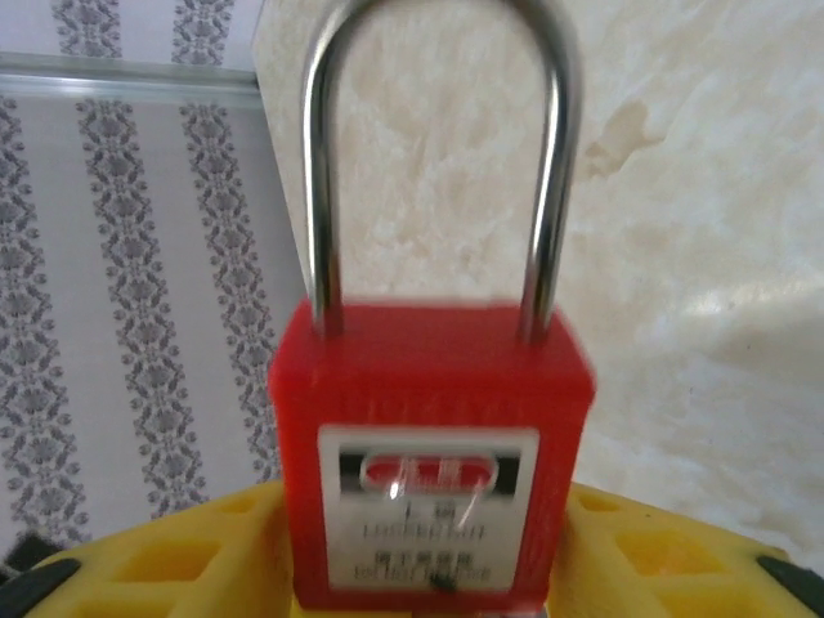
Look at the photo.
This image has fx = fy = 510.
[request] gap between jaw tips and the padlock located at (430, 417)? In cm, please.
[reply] 3.7 cm
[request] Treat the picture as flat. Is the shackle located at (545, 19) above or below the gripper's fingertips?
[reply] above
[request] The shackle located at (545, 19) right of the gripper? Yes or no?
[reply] yes
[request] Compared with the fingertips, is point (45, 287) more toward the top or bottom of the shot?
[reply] top
